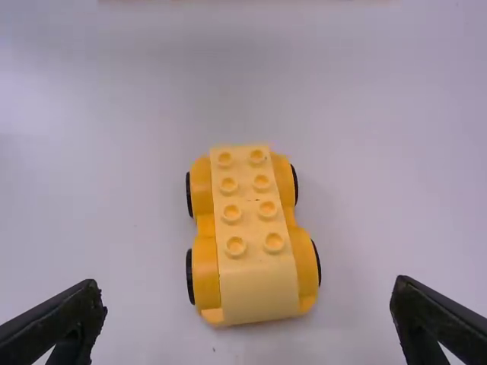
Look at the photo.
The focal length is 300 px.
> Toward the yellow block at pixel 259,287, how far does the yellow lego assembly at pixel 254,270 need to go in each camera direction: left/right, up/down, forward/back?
Right: 0.002 m; down: 0.007 m; back: 0.001 m.
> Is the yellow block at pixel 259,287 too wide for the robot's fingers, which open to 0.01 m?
Yes.
